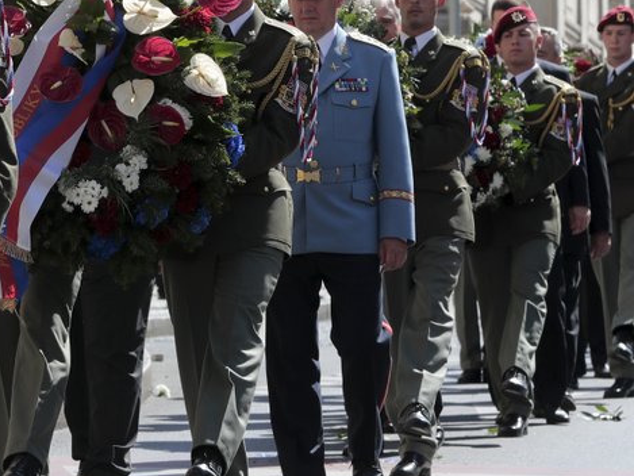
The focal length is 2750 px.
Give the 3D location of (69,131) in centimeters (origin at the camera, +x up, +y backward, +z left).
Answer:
(35, -906, 82)

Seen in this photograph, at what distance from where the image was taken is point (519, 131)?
13.3 meters

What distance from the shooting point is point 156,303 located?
83.8 ft

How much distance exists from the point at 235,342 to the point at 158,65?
951mm

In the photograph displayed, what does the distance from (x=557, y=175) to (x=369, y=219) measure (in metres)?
3.24

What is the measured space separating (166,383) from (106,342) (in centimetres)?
671

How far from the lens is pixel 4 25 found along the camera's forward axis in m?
7.60

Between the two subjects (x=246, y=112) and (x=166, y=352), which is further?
(x=166, y=352)

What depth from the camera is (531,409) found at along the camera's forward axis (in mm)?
13292

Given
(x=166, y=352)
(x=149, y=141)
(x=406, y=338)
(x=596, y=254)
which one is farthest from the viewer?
(x=166, y=352)

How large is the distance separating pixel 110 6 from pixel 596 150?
5828 mm

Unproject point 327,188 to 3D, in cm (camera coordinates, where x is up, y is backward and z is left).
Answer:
(18, -1020, -4)

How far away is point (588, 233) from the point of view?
15.1 meters

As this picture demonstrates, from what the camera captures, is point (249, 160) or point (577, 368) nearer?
point (249, 160)

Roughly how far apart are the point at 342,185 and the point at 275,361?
0.72 metres

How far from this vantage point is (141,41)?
9.03 meters

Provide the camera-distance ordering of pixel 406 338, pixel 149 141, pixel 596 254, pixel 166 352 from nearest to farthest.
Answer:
1. pixel 149 141
2. pixel 406 338
3. pixel 596 254
4. pixel 166 352

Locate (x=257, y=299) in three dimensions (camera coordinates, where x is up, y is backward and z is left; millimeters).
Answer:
(-204, -9148, 197)

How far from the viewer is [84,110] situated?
9.08 metres

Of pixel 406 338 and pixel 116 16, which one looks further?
pixel 406 338

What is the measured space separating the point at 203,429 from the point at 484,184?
443 centimetres

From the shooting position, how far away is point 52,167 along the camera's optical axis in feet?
29.6

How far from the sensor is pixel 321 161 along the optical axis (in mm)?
10281
